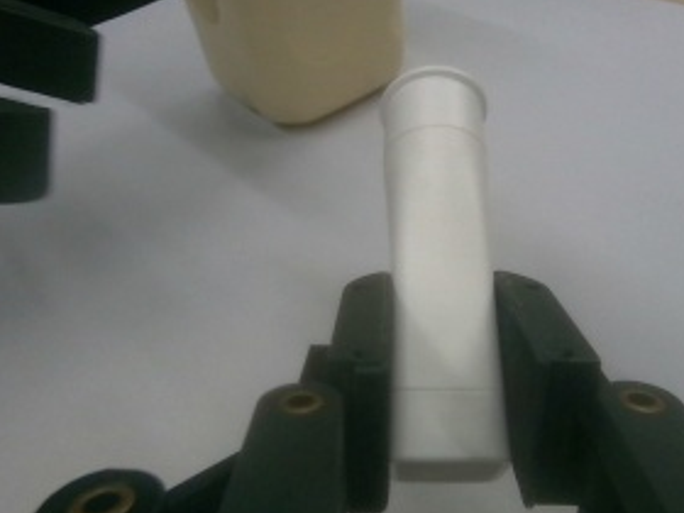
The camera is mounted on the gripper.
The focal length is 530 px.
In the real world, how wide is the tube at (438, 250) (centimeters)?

1.6 centimeters

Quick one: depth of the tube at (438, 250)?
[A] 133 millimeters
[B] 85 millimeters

[B] 85 millimeters

